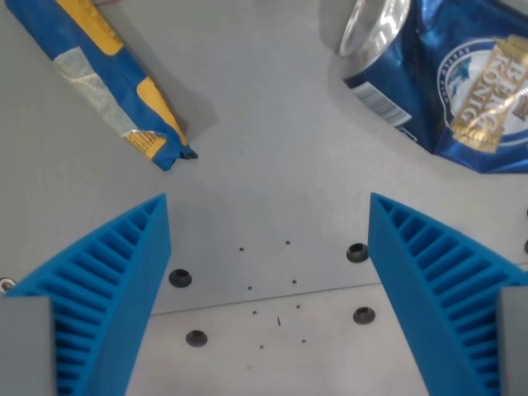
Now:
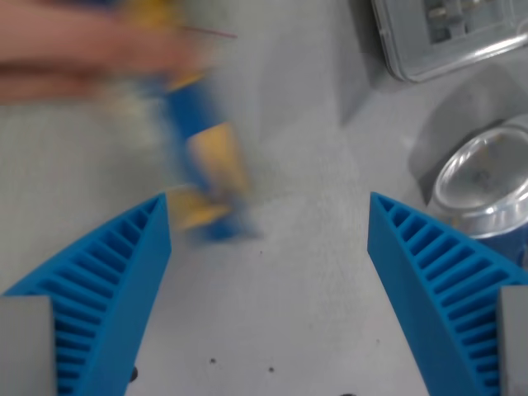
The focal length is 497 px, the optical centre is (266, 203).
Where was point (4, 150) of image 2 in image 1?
[36, 136]
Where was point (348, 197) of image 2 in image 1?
[288, 84]
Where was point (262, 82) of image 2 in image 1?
[189, 18]
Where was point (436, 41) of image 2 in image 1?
out of view
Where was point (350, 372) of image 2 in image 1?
[348, 225]
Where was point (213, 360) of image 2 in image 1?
[241, 249]
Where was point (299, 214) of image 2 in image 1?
[257, 111]
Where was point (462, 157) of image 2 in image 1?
[354, 17]
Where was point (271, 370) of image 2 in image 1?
[287, 242]
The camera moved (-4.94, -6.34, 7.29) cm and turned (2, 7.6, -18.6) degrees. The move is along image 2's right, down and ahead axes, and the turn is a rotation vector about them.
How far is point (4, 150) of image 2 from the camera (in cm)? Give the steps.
In image 1: (36, 136)
Lens distortion: small
With the camera's turn undone = (36, 136) rotated by (-2, -7.6, 18.6) degrees = (-13, 64)
Parallax in y = 64 − 150 = -86 px
Pixels from centre = 64 − 203 = -139 px
Depth = (focal length × move down − pixels from centre × move ahead) / parallax = (497 × (-6.34) − (-139) × 7.29) / (-86) = (-3150.98 − (-1013.31)) / (-86) = -2137.67 / (-86) = 24.9 cm
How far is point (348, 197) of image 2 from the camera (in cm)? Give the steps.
In image 1: (288, 84)
Lens distortion: small
With the camera's turn undone = (288, 84) rotated by (-2, -7.6, 18.6) degrees = (257, 105)
Parallax in y = 105 − 197 = -92 px
Pixels from centre = 105 − 203 = -98 px
Depth = (focal length × move down − pixels from centre × move ahead) / parallax = (497 × (-6.34) − (-98) × 7.29) / (-92) = (-3150.98 − (-714.42)) / (-92) = -2436.56 / (-92) = 26.5 cm
